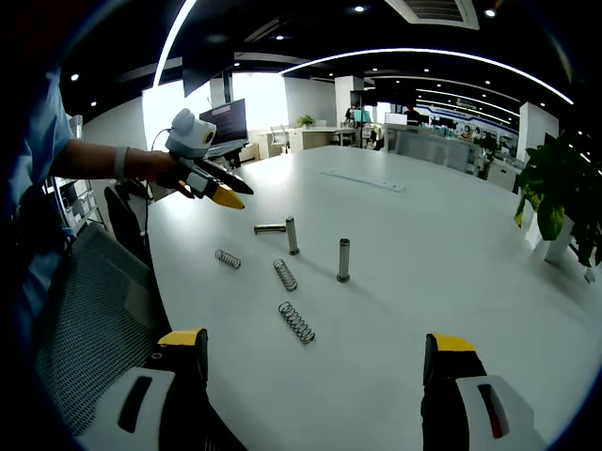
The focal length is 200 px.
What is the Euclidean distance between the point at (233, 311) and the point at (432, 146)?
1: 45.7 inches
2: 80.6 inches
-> 1
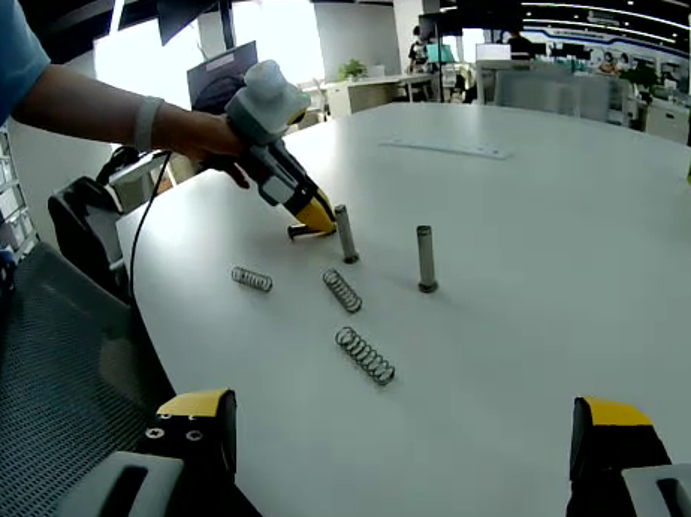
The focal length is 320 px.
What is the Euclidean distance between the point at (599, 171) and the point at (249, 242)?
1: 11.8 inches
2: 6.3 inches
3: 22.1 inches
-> 3
